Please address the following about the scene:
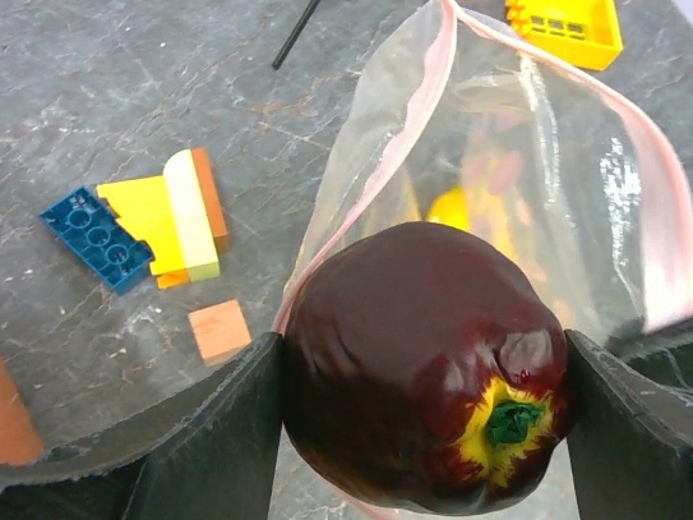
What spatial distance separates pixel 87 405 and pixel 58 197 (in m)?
0.137

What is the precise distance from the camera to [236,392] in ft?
0.353

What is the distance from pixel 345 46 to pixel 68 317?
0.958 ft

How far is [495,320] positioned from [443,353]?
1.4 centimetres

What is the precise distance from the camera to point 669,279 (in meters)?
0.145

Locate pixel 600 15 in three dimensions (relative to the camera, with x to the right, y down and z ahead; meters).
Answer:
(0.243, -0.235, 0.503)

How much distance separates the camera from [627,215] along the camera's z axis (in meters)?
0.153

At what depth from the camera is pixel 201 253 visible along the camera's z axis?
1.177 feet

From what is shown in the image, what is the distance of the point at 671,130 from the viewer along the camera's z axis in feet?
1.671

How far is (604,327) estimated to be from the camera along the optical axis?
0.523 ft

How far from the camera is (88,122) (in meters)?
0.411

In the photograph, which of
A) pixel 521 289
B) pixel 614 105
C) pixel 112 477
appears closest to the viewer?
pixel 112 477

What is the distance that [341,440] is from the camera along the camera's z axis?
11.5cm

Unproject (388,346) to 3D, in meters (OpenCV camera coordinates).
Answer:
(0.009, 0.017, 0.110)

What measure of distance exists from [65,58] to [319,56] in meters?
0.180

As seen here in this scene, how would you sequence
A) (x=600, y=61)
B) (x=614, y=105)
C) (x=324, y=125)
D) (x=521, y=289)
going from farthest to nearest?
(x=600, y=61)
(x=324, y=125)
(x=614, y=105)
(x=521, y=289)

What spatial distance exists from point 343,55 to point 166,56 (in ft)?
0.444

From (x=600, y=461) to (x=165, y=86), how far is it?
40.9 cm

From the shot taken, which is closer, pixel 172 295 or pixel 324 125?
pixel 172 295

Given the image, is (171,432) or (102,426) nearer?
(171,432)

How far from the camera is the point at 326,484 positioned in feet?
1.155

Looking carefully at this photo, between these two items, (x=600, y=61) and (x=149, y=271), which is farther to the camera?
(x=600, y=61)

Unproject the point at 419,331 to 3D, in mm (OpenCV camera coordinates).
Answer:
(15, 14, 109)
